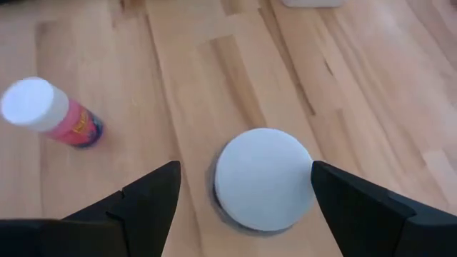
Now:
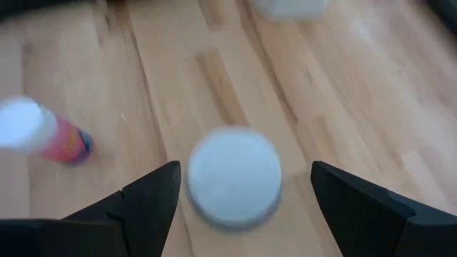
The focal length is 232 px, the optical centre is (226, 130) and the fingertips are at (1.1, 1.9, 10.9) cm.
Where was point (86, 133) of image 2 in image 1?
[97, 117]
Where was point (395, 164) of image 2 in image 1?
[418, 163]
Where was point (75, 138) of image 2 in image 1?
[86, 121]
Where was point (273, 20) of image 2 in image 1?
[293, 5]
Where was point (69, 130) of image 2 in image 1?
[81, 112]
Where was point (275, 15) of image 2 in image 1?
[295, 0]
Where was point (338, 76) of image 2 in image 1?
[360, 67]
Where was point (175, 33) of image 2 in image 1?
[190, 16]
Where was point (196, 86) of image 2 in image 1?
[209, 72]
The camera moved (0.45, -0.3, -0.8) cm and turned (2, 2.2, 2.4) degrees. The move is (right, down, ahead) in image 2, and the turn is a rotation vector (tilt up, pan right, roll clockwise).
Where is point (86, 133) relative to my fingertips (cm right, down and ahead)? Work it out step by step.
Match in image 1: (97, 117)
Lens distortion: small
Corrected for the turn = (97, 117) rotated by (-2, -2.2, -2.4) degrees = (85, 131)
Shift in y = 131 - 133 = -2 px, too small to triangulate
Depth ≈ 24.2 cm
Right of the camera ≈ -14.8 cm
Down from the camera ≈ 0.3 cm
From the fingertips = (right, down, depth) - fingertips = (-14.8, 0.3, 24.2) - (1.1, 1.9, 10.9) = (-15.9, -1.6, 13.3) cm
Is that point where the fingertips would close? no
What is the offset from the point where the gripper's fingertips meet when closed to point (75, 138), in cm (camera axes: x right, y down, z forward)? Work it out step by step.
Match in image 1: (86, 121)
Lens distortion: small
Corrected for the turn = (86, 121) rotated by (-2, -2.2, -2.4) degrees = (74, 135)
Shift in y = 135 - 138 = -3 px, too small to triangulate
Depth ≈ 21.4 cm
Right of the camera ≈ -14.1 cm
Down from the camera ≈ 0.7 cm
From the fingertips = (right, down, depth) - fingertips = (-14.1, 0.7, 21.4) - (1.1, 1.9, 10.9) = (-15.2, -1.2, 10.5) cm
Is that point where the fingertips would close? no
